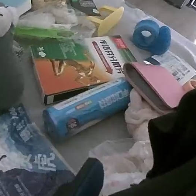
[request] Next: the spot at (25, 161) or the blue roll at (87, 112), which is closer to the camera? Tell me briefly.
[reply] The spot at (25, 161) is closer to the camera.
[request] What distance is the spot at (138, 24) from the camera at? Tell me briefly.
[reply] Depth: 14.7 in.
[request] camera-to-spot at (76, 55) minus camera-to-spot at (63, 160)? Tell me briefly.
[reply] I'd say 3.6 in.
[request] Find the depth of the spot at (75, 99). Tell me briefly.
[reply] Approximately 9.4 in.
[request] From this vantage point, how far off is the spot at (116, 117)? Tell me briefly.
[reply] Approximately 10.2 in.
[request] camera to the spot at (76, 69) distance pls
Tell me briefly.
[reply] Roughly 11.1 in.
[request] How far is the blue roll at (87, 112) from the spot at (76, 55)? Tell me briefly.
[reply] The distance is about 3.9 in.
